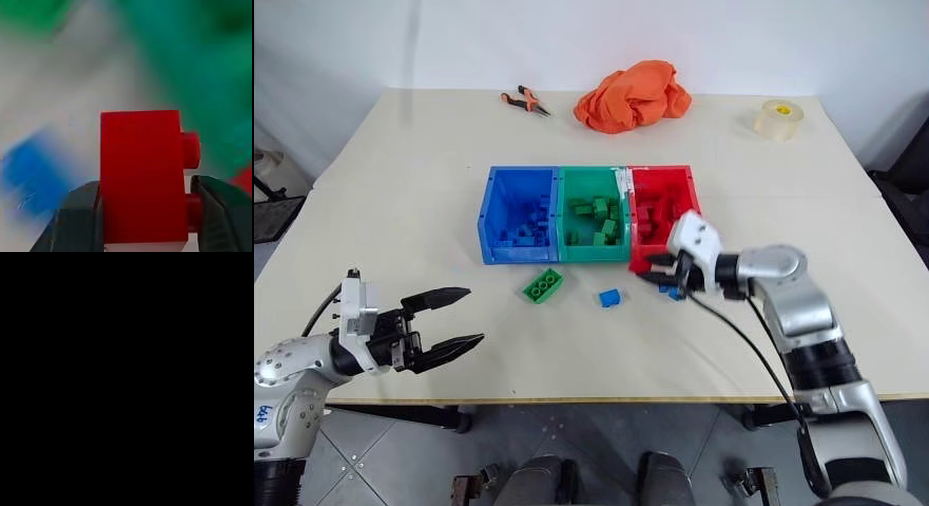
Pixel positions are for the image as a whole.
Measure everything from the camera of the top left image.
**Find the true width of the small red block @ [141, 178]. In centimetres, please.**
1.9 cm

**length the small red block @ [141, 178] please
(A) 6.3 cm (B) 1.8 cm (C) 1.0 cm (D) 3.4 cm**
D

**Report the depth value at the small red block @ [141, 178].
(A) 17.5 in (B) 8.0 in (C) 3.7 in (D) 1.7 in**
C

